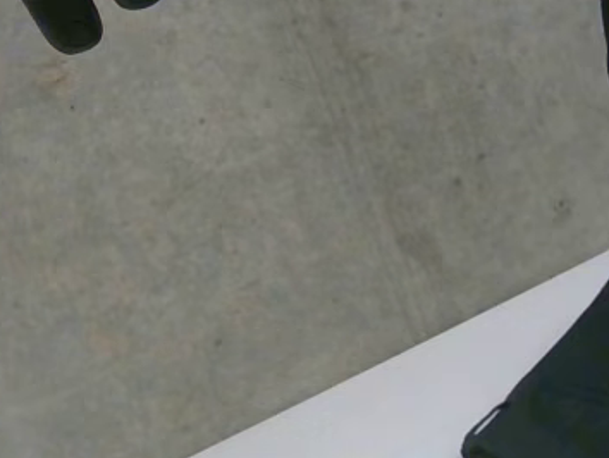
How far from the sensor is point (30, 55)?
2.101ft

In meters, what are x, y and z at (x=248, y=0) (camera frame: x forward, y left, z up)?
(0.674, 0.056, 0.230)

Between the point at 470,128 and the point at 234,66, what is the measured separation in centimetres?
26.9

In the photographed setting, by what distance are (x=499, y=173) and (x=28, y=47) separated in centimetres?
51.0

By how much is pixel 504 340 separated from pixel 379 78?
303 mm

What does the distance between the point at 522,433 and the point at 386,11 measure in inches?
17.27

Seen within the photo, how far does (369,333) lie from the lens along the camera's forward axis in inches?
29.65

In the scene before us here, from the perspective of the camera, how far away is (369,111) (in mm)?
717

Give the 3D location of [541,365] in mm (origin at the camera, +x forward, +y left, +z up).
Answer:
(573, -202, -117)

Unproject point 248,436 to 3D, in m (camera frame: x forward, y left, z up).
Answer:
(0.717, 0.058, -0.216)

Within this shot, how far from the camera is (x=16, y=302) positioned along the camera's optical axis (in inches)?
26.44

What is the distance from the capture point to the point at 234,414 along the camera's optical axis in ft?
2.405

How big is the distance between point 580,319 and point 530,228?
0.601ft

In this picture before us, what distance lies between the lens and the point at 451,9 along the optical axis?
2.358 ft

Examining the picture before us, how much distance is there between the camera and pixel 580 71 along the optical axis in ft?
2.500

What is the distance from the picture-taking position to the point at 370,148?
0.723 m

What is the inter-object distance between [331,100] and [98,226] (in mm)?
268

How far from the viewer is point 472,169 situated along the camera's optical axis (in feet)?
2.467
